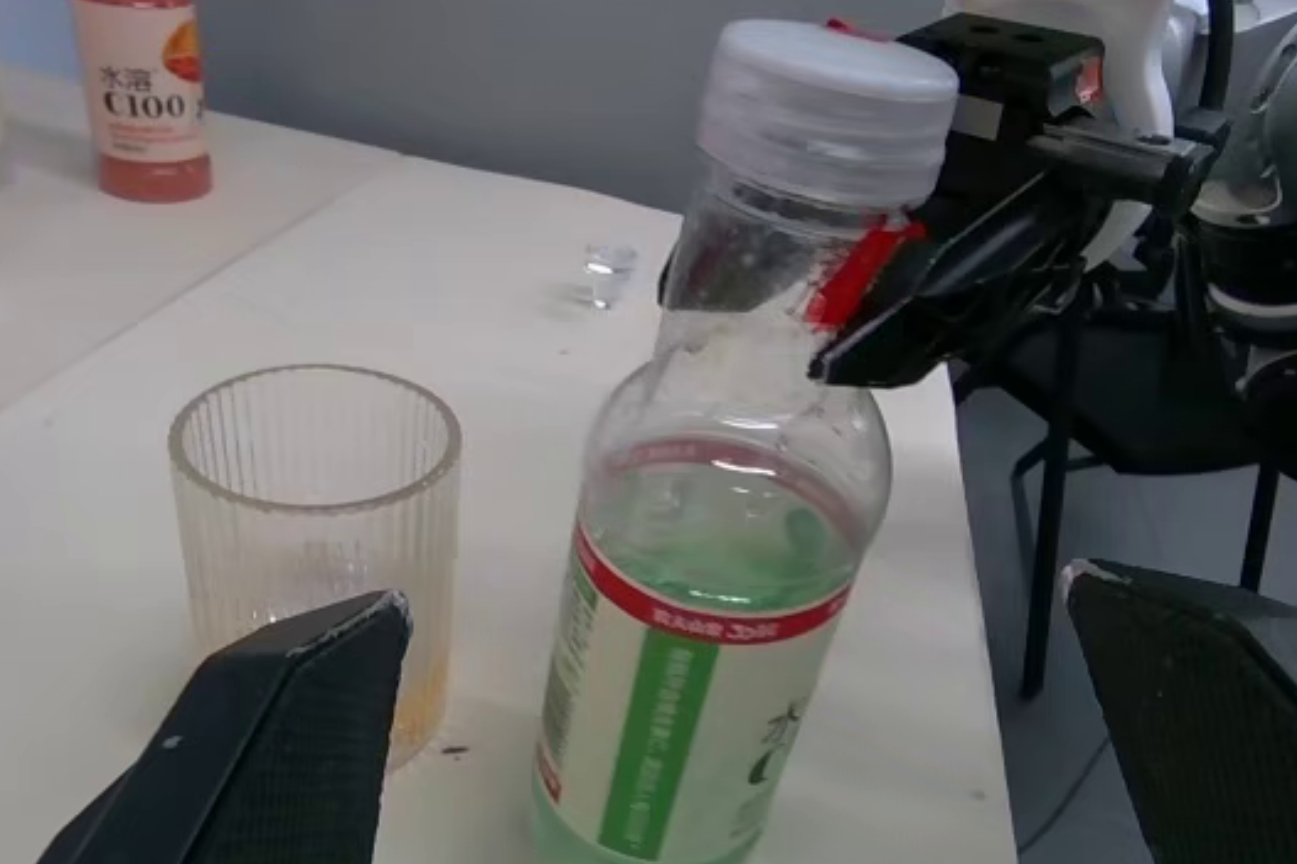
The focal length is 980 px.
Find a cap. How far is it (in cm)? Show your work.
Location: (823, 114)
Opposite edges: (706, 88), (944, 141)
Span in the image = sqrt((944 - 706)^2 + (141 - 88)^2) = 244 px
True span: about 3.8 cm
Depth = focal length * true span / span in the image = 980 * 3.8 / 244 = 15.3 cm
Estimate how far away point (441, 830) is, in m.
0.259
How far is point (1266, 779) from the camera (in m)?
0.070
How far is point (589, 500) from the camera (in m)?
0.192
